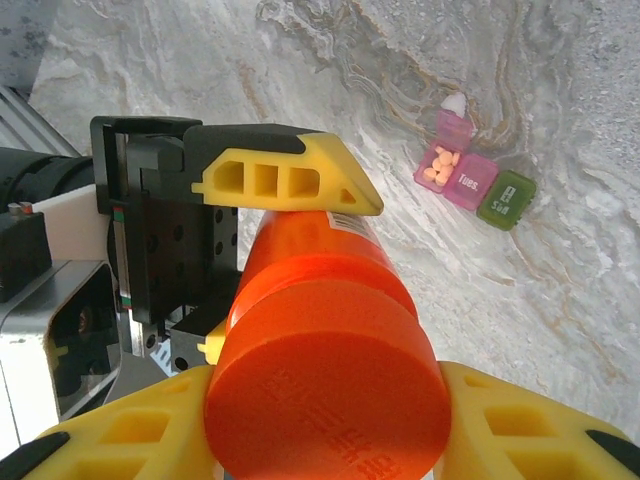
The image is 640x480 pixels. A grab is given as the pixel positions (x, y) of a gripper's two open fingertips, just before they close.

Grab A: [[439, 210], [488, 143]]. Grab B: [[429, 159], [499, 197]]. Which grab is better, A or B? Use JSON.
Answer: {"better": "A", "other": "too_narrow"}

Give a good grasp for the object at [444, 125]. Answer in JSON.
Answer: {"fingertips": [[447, 214], [491, 146]]}

